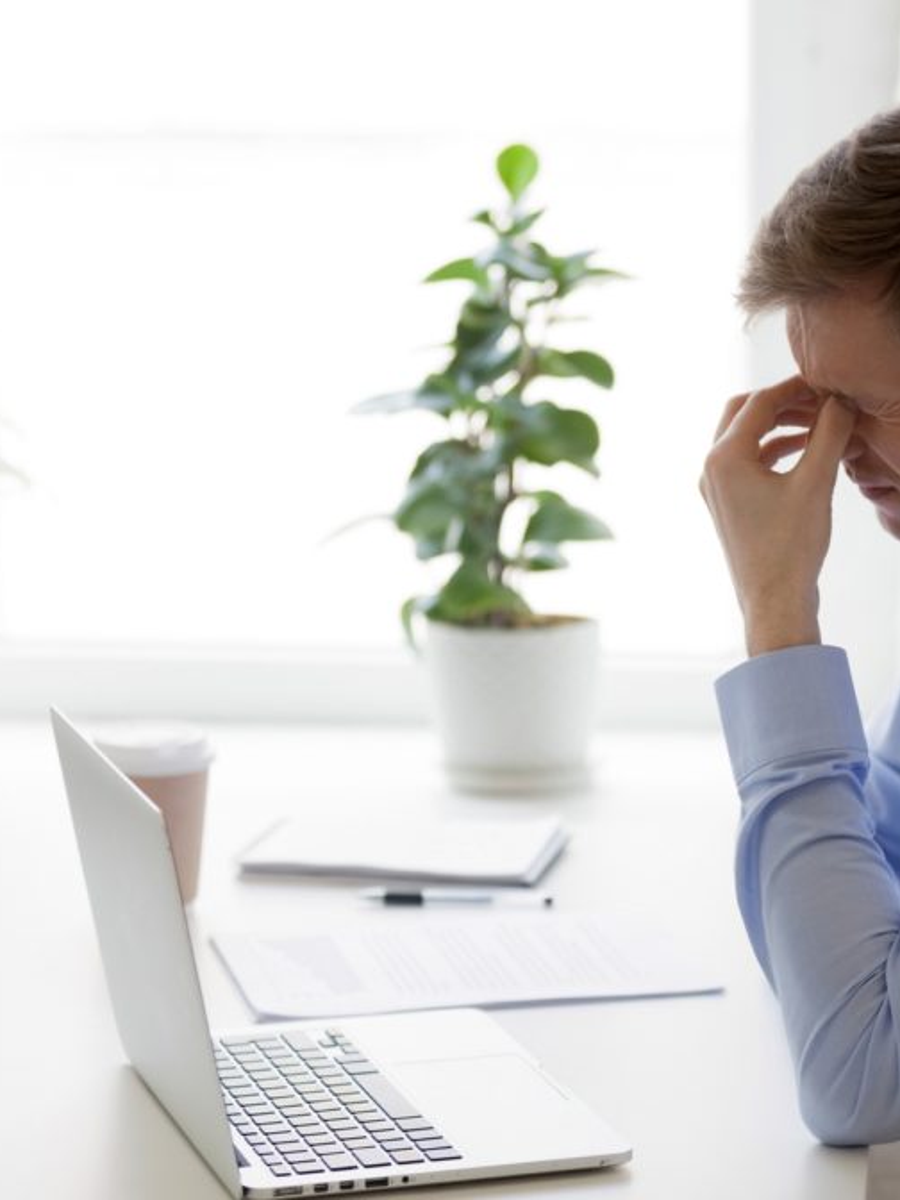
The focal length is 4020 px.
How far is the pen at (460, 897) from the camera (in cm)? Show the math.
Opposite edges: (366, 898), (555, 898)
True span across the view ≈ 14.1 cm
Apparent span = 555 - 366 = 189 px
Depth = focal length · true span / apparent span = 4020 · 14.1 / 189 = 299.9 cm
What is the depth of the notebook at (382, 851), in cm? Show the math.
Opposite edges: (247, 847), (563, 853)
True span across the view ≈ 24.4 cm
Apparent span = √((563 - 247)² + (853 - 847)²) = 316 px
Depth = focal length · true span / apparent span = 4020 · 24.4 / 316 = 310.4 cm
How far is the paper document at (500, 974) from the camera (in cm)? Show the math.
Opposite edges: (229, 974), (693, 948)
True span across the view ≈ 32.9 cm
Apparent span = √((693 - 229)² + (974 - 948)²) = 465 px
Depth = focal length · true span / apparent span = 4020 · 32.9 / 465 = 284.4 cm
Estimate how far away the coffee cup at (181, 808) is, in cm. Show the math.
Opposite edges: (98, 734), (191, 903)
True span across the view ≈ 14.2 cm
Apparent span = √((191 - 98)² + (903 - 734)²) = 193 px
Depth = focal length · true span / apparent span = 4020 · 14.2 / 193 = 295.8 cm
